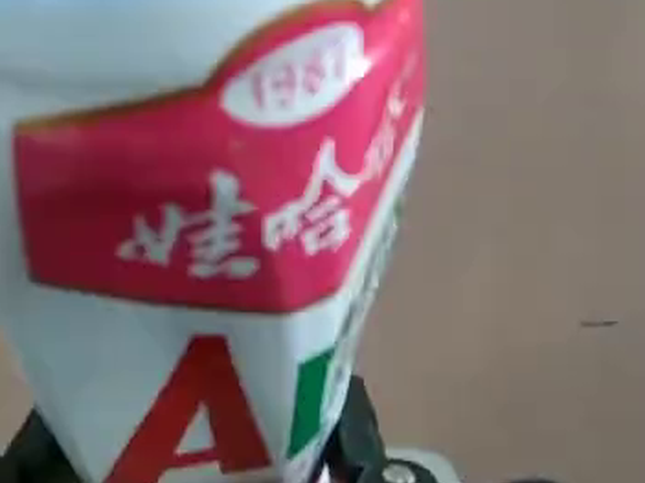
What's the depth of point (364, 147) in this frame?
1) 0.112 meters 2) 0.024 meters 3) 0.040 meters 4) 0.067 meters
4
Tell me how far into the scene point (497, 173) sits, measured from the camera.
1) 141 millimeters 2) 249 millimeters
2
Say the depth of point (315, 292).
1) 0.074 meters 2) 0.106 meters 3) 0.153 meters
1
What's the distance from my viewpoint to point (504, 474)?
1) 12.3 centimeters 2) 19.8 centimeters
2
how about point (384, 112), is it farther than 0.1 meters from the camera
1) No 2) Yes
1
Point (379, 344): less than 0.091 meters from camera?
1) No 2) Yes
1
